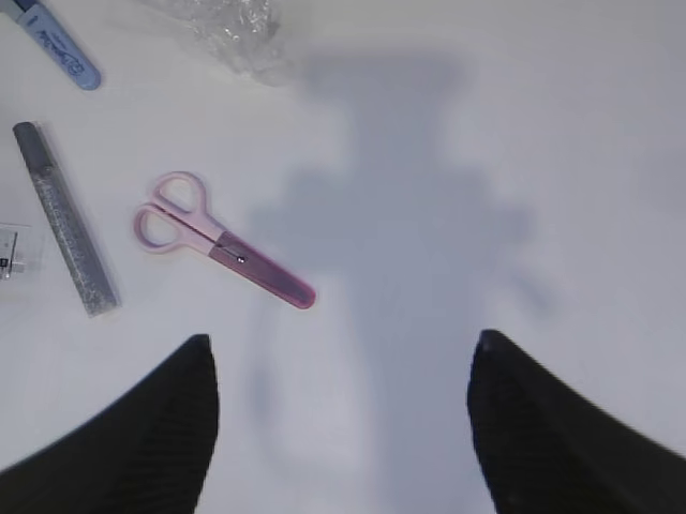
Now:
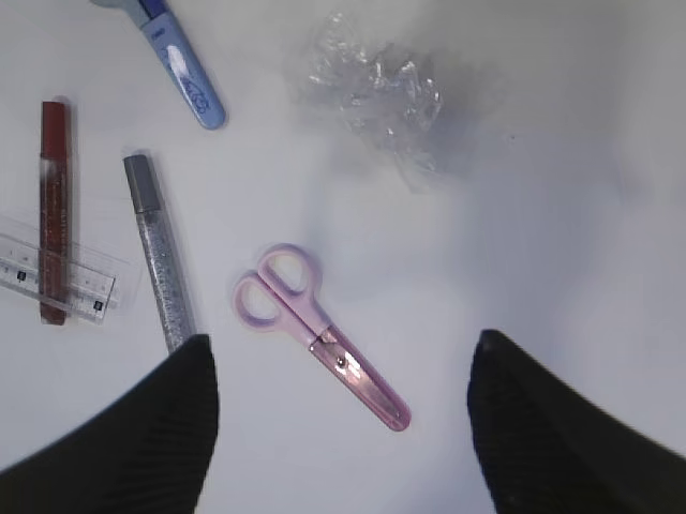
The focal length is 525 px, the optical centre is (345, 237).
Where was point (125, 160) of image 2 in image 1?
[15, 128]
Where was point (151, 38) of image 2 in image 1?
[26, 25]
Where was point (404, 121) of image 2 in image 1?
[253, 47]
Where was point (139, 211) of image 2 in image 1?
[32, 168]
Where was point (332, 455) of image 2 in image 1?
[252, 352]
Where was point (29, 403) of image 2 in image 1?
out of view
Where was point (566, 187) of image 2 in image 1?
[394, 68]
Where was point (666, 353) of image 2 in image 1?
[509, 180]
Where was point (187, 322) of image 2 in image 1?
[91, 258]
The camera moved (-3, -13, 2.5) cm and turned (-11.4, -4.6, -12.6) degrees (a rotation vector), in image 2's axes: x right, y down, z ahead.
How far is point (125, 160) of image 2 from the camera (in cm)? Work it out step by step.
In image 1: (15, 128)
Lens distortion: small
Without the rotation = (15, 128) rotated by (11.4, 4.6, 12.6) degrees = (92, -48)
Disparity in y = -48 - 160 = -208 px
Pixels from centre = -48 - 237 = -285 px
Depth = (focal length * move down - pixels from centre * move ahead) / disparity = (525 * (-13) - (-285) * 2.5) / (-208) = (-6825 - (-712.5)) / (-208) = -6112.5 / (-208) = 29.4 cm
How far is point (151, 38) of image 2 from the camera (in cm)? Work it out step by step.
In image 1: (26, 25)
Lens distortion: small
Without the rotation = (26, 25) rotated by (11.4, 4.6, 12.6) degrees = (116, -164)
Disparity in y = -164 - 38 = -202 px
Pixels from centre = -164 - 237 = -401 px
Depth = (focal length * move down - pixels from centre * move ahead) / disparity = (525 * (-13) - (-401) * 2.5) / (-202) = (-6825 - (-1002.5)) / (-202) = -5822.5 / (-202) = 28.8 cm
